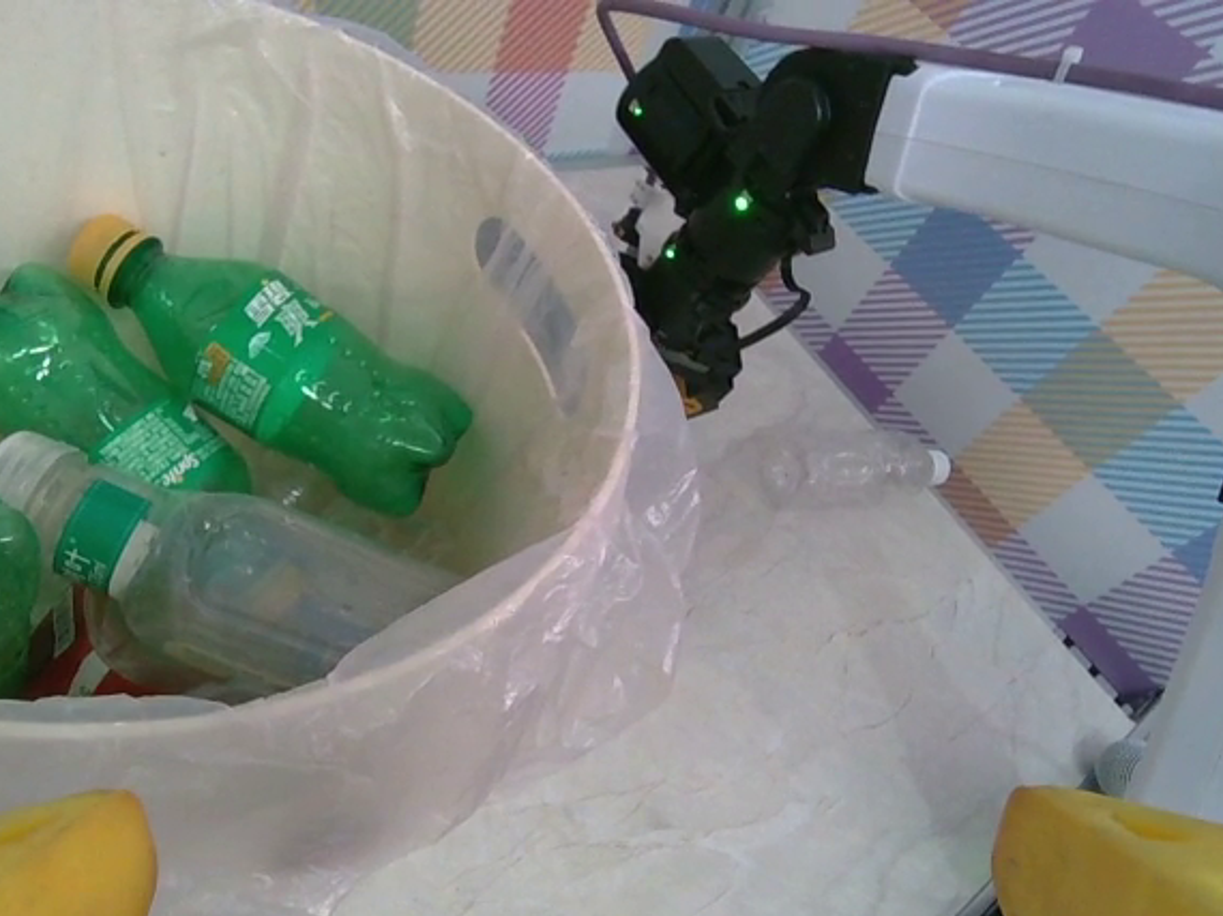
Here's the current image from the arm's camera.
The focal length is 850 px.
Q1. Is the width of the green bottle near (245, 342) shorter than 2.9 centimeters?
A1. no

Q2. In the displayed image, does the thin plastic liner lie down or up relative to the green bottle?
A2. up

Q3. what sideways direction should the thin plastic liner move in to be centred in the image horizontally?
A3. right

